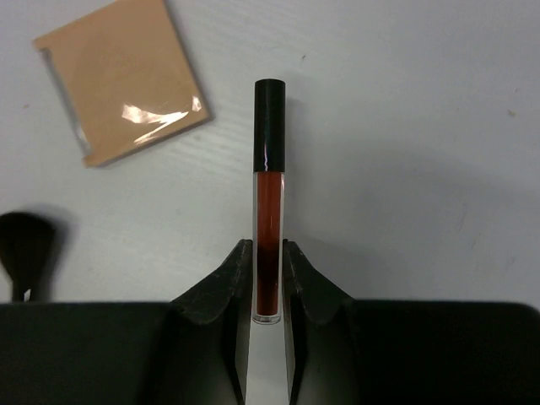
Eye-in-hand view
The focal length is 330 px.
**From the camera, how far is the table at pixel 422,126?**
15.8 cm

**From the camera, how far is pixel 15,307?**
3.4 cm

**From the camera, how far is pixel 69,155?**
16.8 cm

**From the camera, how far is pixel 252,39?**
15.8 cm

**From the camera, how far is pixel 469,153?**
15.8 cm

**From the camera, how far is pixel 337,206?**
16.4 cm

